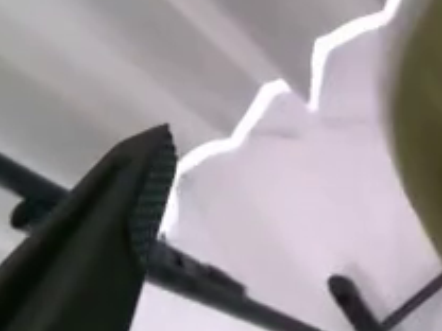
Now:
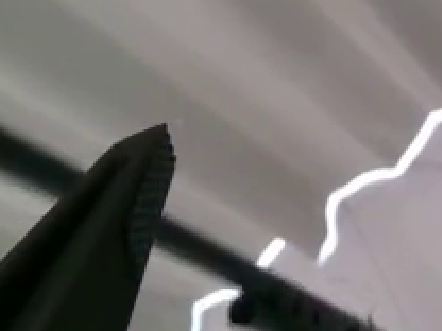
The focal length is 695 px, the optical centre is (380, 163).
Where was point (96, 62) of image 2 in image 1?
out of view
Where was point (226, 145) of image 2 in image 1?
[55, 111]
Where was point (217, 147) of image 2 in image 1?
[46, 113]
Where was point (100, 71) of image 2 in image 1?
out of view
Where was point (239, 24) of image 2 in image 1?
out of view
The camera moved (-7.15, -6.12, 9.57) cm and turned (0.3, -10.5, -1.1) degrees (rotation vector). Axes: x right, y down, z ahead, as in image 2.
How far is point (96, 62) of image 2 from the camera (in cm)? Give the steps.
In image 1: out of view, so can't triangulate
Depth ≈ 98.9 cm
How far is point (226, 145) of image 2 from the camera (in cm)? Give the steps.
In image 1: (55, 111)
Lens distortion: small
Corrected for the turn = (55, 111) rotated by (-0.3, 10.5, 1.1) degrees = (200, 113)
Disparity in y = 113 - 145 = -32 px
Pixels from centre = 113 - 163 = -50 px
Depth = (focal length * move down - pixels from centre * move ahead) / disparity = (695 * (-6.12) - (-50) * 9.57) / (-32) = (-4253.4 - (-478.5)) / (-32) = -3774.9 / (-32) = 118.0 cm
